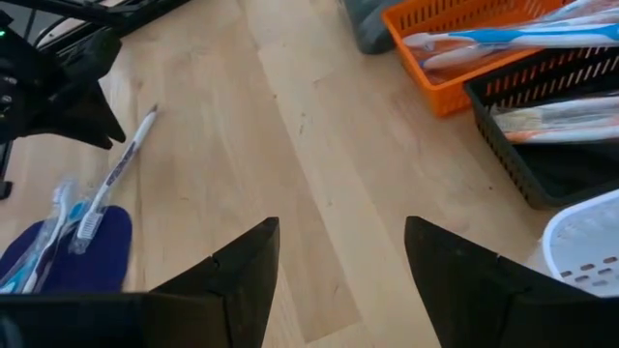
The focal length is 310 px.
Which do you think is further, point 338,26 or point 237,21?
point 237,21

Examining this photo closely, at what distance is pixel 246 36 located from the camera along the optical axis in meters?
0.438

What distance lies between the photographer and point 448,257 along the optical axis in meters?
0.078

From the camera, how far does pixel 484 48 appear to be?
0.257 metres

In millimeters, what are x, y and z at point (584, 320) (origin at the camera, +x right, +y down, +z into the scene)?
(39, 20, 44)

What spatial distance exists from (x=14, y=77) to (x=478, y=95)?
1.286 ft

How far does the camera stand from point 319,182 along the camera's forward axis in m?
0.299

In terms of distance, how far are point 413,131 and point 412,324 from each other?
16.5cm

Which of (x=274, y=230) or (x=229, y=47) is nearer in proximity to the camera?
(x=274, y=230)

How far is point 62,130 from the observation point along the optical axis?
328 mm

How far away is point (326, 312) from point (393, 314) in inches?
2.01

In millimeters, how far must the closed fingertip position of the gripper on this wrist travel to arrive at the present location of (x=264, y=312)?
38

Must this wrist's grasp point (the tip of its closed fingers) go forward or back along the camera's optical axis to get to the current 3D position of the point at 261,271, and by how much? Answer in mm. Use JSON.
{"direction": "back", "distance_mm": 29}

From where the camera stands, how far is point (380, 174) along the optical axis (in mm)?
284

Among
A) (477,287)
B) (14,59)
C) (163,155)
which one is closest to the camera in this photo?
(477,287)

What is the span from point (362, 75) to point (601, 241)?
0.807 ft

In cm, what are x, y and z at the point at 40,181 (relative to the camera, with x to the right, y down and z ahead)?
(-37.5, 0.8, 42.8)

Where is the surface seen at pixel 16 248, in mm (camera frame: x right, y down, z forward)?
(-358, 89, 377)

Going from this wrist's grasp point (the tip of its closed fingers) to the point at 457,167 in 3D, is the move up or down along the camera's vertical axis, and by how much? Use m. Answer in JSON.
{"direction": "up", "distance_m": 0.025}

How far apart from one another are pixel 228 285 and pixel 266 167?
26.8cm

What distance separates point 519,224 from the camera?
232 millimetres

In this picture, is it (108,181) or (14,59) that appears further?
(108,181)

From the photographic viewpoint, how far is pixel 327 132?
0.322 metres

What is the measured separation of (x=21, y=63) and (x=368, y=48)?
0.330 m

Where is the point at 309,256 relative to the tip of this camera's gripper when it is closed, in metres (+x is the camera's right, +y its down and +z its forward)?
(-0.011, 0.051, 0.160)

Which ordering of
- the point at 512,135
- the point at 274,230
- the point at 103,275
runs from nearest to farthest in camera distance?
the point at 274,230 < the point at 512,135 < the point at 103,275

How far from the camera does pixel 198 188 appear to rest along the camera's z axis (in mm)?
339
